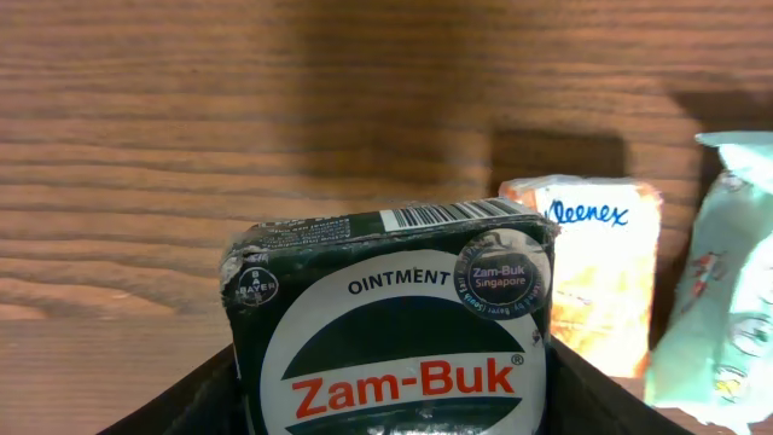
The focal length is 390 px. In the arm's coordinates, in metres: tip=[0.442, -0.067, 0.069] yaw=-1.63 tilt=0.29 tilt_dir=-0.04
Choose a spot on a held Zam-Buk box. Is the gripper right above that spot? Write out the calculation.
Held Zam-Buk box: at (393, 326)
Going straight down, the gripper lands at: (385, 356)
Gap right in the picture ≈ 0.001 m
Gap up in the picture ≈ 0.019 m
Picture right, in the arm's axes = (cos(yaw), sin(yaw)) = (cos(-1.63), sin(-1.63)) = (-0.059, -0.998)
Picture up, in the arm's axes = (-sin(yaw), cos(yaw)) = (0.998, -0.059)
Move = gap right × picture right + gap up × picture up = 0.001 × (-0.059, -0.998) + 0.019 × (0.998, -0.059) = (0.019, -0.002) m
Goal = tip + move = (0.442, -0.067) + (0.019, -0.002) = (0.461, -0.069) m
Length of the move = √(0.019² + (-0.002)²) = 0.019 m
Lined up (within 0.02 m)? 0.019 < 0.02, so yes
